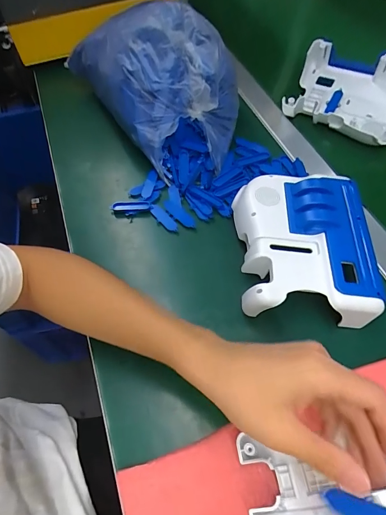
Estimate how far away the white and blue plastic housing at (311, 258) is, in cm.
39.4
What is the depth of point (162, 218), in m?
0.46
